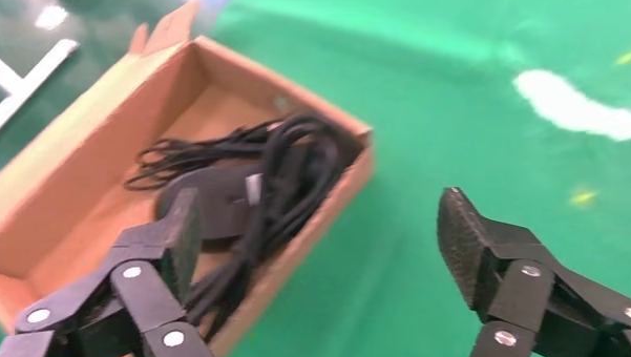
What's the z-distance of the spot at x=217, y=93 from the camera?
Estimated at 39.4 centimetres.

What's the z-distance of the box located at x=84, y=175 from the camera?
Estimated at 34.5 centimetres.

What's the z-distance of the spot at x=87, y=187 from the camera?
Estimated at 35.2 centimetres.

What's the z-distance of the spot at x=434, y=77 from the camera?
Estimated at 37.3 centimetres.

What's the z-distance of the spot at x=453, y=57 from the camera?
Estimated at 37.9 centimetres.

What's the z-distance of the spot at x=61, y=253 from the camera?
Estimated at 35.1 centimetres.

